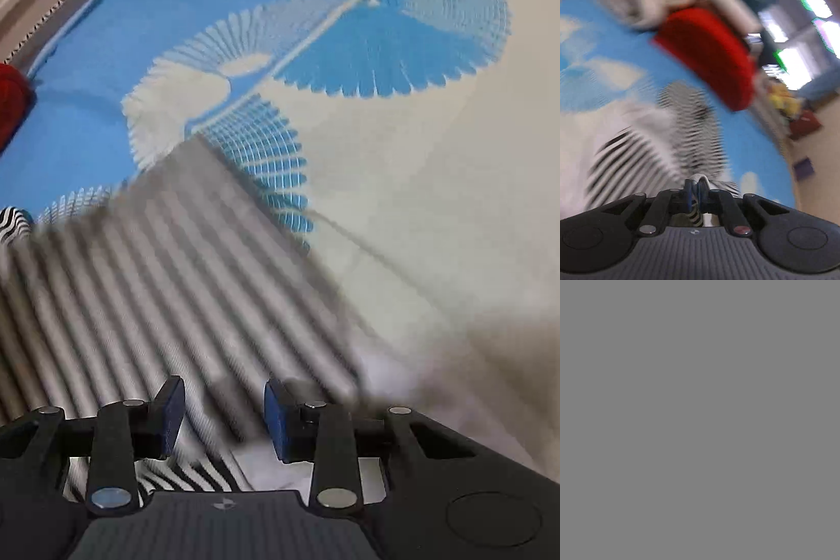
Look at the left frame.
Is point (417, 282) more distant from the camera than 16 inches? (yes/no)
No
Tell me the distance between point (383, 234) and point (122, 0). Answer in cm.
67.5 centimetres
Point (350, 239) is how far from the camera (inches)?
9.0 inches
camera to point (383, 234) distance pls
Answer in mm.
222 millimetres
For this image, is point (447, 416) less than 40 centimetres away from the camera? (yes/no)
Yes
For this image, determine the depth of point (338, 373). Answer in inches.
6.8 inches
